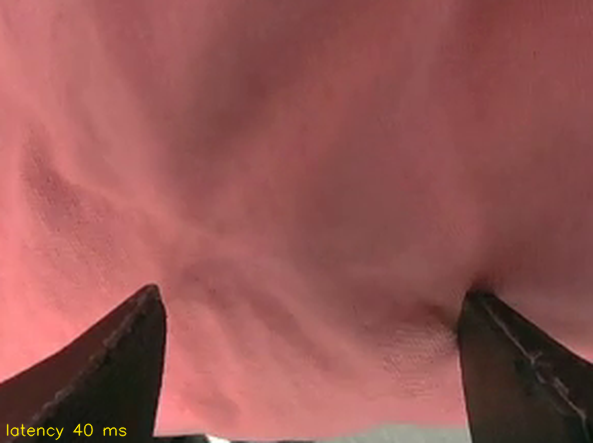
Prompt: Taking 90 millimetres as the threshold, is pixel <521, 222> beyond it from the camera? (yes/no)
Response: Yes.

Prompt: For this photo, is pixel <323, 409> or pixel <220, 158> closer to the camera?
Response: Pixel <220, 158>.

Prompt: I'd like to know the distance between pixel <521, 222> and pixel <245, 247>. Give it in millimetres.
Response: 54 millimetres.

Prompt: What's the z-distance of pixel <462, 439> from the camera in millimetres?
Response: 359 millimetres.

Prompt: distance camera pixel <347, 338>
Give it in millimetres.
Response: 169 millimetres.

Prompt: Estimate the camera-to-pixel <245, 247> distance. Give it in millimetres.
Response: 162 millimetres.

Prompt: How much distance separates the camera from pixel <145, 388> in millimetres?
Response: 135 millimetres.

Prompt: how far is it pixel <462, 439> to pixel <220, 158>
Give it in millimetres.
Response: 251 millimetres.

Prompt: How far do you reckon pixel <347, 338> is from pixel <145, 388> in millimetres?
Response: 50 millimetres.

